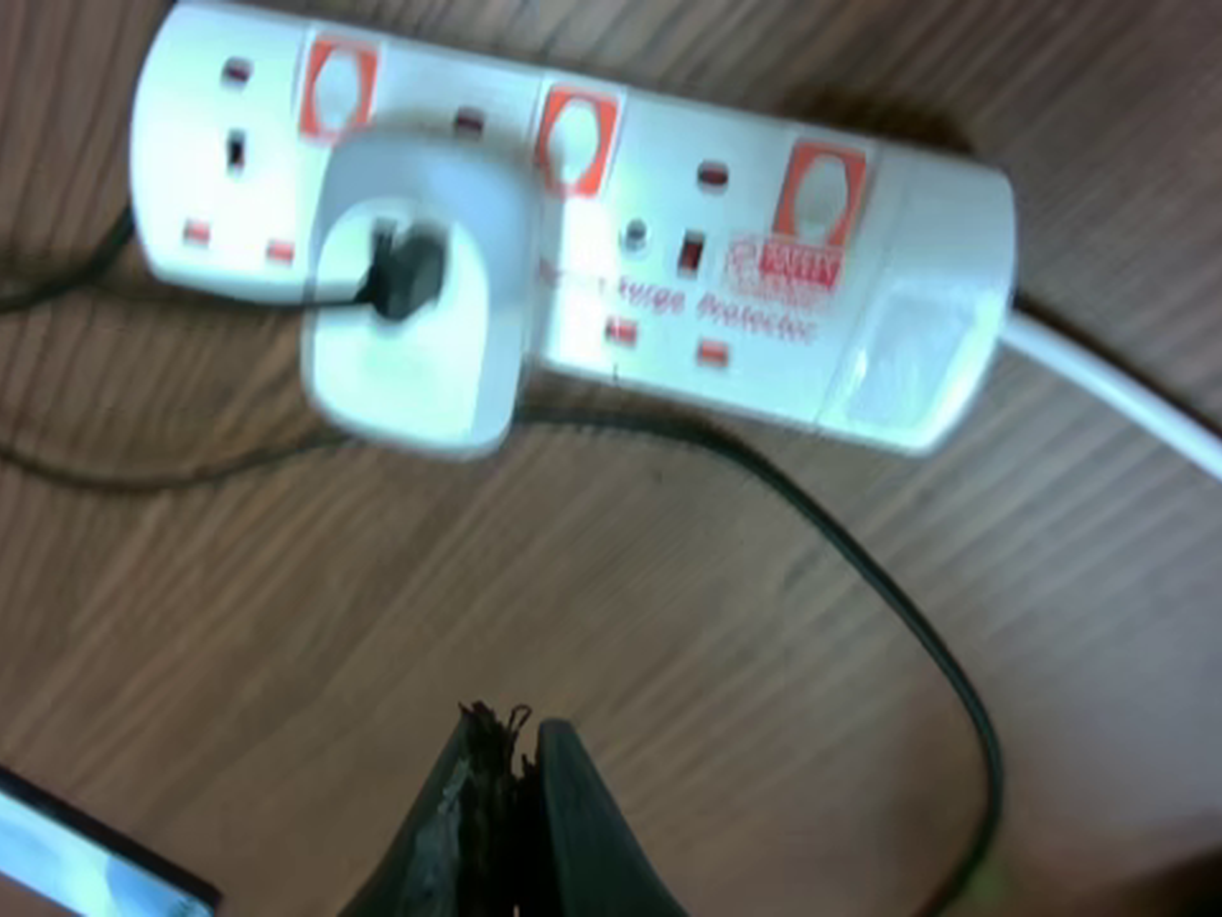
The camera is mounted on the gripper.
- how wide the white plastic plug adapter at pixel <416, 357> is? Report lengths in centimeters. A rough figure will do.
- 5 centimeters
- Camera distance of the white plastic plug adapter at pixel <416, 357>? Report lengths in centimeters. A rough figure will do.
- 18 centimeters
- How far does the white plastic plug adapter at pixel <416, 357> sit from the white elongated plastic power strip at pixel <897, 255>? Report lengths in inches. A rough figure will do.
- 4 inches
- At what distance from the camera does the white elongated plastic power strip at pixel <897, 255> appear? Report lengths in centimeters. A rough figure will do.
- 18 centimeters
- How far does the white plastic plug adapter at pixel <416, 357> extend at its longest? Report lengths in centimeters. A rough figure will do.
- 7 centimeters
